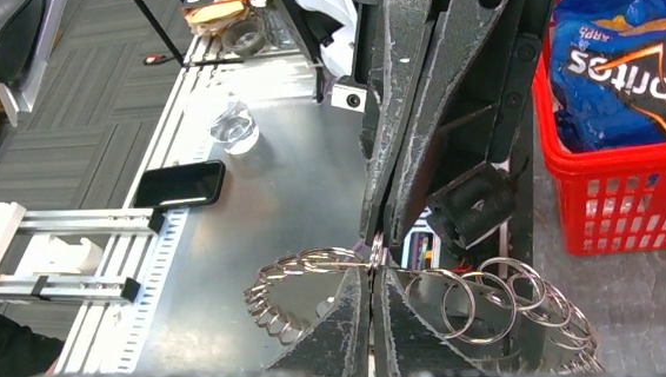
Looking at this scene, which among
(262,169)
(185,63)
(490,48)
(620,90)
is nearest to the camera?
(490,48)

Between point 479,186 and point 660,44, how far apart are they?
0.218 meters

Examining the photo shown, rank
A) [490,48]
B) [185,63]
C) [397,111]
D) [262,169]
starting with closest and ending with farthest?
1. [397,111]
2. [490,48]
3. [262,169]
4. [185,63]

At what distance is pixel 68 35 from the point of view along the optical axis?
112.21 inches

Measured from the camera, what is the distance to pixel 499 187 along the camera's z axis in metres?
0.495

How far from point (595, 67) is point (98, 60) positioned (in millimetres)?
2622

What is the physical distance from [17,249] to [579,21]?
872 mm

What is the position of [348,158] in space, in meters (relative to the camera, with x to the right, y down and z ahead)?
(0.025, -0.043, 0.744)

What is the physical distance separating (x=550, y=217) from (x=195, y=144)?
56.5 centimetres

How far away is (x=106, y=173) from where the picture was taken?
2147mm

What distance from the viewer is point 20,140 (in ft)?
8.075

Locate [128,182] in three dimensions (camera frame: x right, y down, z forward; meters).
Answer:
(-0.795, -0.022, 2.069)

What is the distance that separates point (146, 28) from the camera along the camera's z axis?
2648 millimetres

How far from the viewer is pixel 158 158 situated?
34.32 inches

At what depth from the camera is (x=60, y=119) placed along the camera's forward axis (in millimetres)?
2458

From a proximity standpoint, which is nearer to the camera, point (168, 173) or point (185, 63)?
point (168, 173)

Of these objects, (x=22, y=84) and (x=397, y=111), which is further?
(x=22, y=84)

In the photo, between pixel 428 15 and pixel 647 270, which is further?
pixel 647 270

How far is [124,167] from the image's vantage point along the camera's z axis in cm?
213.0

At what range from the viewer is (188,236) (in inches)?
29.94

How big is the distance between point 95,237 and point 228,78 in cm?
34.5

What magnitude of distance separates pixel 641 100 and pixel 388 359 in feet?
1.552

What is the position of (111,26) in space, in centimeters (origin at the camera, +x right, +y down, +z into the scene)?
(-113.4, -82.9, 276.7)
